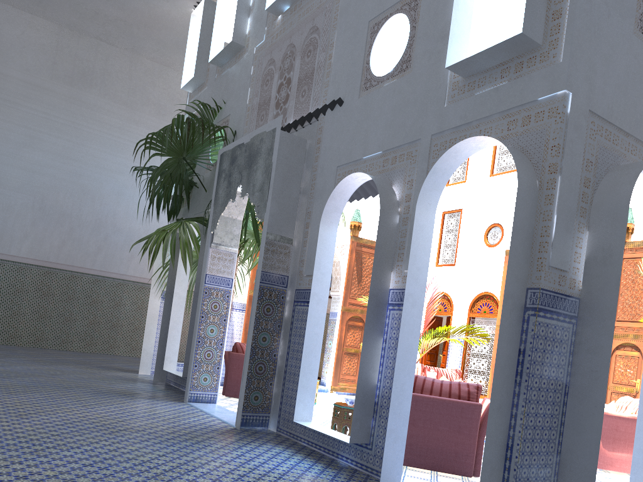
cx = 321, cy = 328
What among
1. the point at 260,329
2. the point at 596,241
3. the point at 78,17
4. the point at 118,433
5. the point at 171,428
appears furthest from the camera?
the point at 78,17

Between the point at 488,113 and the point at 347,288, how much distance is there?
593 centimetres

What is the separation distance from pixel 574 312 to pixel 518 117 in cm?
97

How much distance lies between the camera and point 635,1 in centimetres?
269

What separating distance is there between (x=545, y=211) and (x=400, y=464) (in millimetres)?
1493

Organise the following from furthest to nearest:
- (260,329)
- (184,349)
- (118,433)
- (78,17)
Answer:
(184,349) > (78,17) > (260,329) > (118,433)

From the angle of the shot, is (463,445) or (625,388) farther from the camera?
(625,388)

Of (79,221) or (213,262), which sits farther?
(79,221)

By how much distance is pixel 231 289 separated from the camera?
5245 mm

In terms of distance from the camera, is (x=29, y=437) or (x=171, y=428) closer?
(x=29, y=437)

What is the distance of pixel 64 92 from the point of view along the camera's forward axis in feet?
29.3

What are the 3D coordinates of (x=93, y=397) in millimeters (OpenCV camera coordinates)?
(-1945, 594, 4687)

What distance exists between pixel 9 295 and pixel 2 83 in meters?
3.25

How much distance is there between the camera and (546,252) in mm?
2439

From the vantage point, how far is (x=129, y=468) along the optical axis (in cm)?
269

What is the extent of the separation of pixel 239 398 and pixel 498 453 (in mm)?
2211

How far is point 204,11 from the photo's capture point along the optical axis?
6633 mm

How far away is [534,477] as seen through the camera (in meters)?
2.48

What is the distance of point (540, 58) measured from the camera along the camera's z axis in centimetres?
258

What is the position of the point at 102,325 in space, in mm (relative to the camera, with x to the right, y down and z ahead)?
(-3751, -42, 9429)

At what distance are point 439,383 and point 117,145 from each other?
7.79 m

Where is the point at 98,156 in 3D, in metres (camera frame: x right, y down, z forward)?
(-3.74, -2.88, 9.25)

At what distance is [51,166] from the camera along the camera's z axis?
8.87 m
